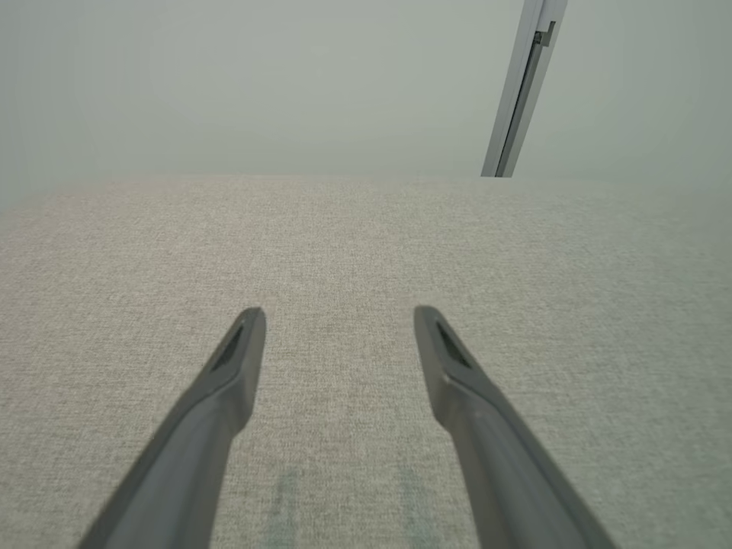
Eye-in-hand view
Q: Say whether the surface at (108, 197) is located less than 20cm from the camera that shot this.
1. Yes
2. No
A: 2. No
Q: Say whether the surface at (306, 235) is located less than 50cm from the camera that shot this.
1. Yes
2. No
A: 1. Yes
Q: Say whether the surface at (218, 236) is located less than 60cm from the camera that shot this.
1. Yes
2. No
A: 1. Yes
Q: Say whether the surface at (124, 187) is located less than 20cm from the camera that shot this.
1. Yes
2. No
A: 2. No
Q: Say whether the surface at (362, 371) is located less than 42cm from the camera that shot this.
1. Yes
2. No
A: 1. Yes
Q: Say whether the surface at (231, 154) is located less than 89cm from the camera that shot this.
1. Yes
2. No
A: 1. Yes
